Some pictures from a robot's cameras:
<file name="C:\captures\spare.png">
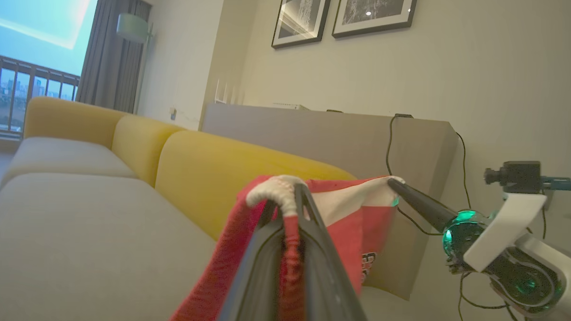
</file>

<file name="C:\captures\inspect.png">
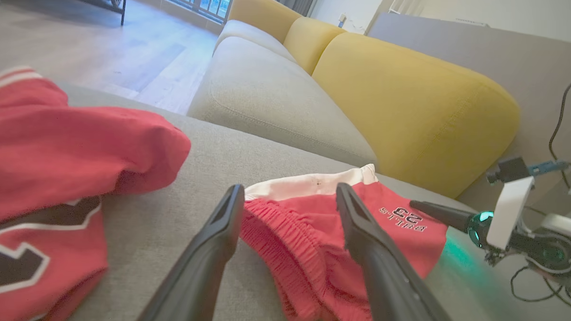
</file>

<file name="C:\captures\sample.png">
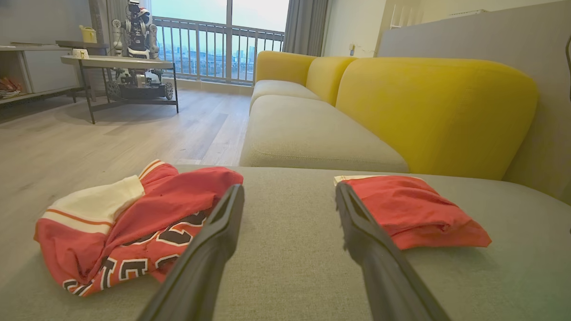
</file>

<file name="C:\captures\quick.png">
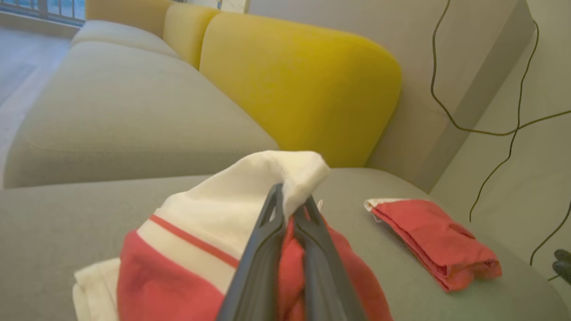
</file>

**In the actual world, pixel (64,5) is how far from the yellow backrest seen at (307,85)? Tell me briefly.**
About 3651 mm.

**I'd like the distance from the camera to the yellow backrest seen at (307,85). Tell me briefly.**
Its depth is about 663 mm.

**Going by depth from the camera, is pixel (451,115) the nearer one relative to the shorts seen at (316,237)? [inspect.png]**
No

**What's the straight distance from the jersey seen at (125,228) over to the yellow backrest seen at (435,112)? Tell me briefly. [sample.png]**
860 mm or so.

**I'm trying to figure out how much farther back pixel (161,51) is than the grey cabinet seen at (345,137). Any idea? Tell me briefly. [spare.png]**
Depth difference is 1651 mm.

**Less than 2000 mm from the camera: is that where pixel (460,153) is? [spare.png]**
Yes

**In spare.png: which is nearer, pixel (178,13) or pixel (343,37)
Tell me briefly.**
Pixel (343,37) is closer.

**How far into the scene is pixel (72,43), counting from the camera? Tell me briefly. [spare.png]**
That's 2748 mm.

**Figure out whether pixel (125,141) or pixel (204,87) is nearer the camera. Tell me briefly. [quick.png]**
That would be pixel (125,141).

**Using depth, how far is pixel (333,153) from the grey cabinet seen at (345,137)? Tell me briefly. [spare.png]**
I'd say 78 mm.

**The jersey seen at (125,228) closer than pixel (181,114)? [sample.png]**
Yes

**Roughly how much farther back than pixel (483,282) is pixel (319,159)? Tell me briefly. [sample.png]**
Roughly 461 mm.

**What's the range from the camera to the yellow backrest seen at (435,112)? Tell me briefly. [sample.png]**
Roughly 748 mm from the viewpoint.

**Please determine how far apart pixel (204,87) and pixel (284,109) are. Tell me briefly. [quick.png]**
Somewhere around 393 mm.

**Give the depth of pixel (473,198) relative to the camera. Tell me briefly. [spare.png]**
Close to 803 mm.

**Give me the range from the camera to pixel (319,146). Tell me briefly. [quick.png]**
Looks like 670 mm.

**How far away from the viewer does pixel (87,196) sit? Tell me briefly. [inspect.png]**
About 132 mm from the camera.

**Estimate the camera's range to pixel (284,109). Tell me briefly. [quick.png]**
Looks like 736 mm.

